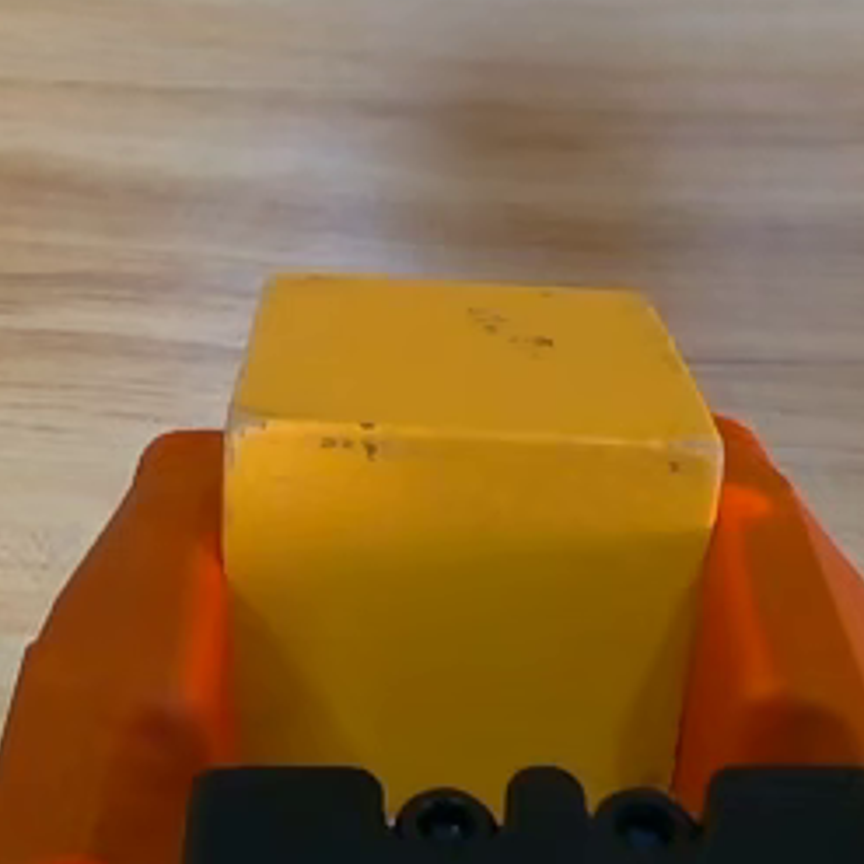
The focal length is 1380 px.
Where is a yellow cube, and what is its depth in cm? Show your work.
Location: (470, 466)
Edges: (226, 533), (701, 558)
Size in the image = sqrt((701 - 226)**2 + (558 - 533)**2) = 476 px
Real size ~ 4.1 cm
Depth = focal length * real size / size in the image = 1380 * 4.1 / 476 = 11.9 cm
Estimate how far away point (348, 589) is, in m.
0.120
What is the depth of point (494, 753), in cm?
12.6
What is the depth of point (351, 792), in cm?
8.2
